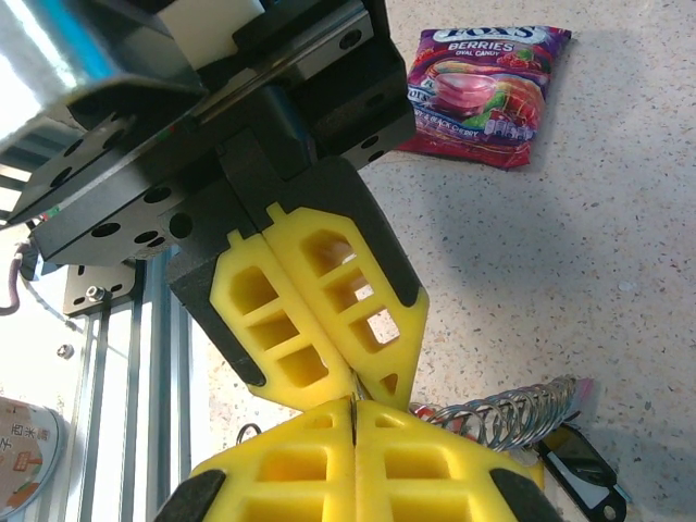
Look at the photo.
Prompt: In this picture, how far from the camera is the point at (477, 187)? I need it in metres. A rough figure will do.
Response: 0.33 m

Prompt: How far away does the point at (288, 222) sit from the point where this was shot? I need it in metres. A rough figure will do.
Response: 0.10 m

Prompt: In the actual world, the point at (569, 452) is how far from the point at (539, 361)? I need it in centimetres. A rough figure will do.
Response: 5 cm

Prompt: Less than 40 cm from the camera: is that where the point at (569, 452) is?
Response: Yes

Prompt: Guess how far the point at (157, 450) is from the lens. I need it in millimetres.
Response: 284 mm

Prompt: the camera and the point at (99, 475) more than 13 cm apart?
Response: Yes

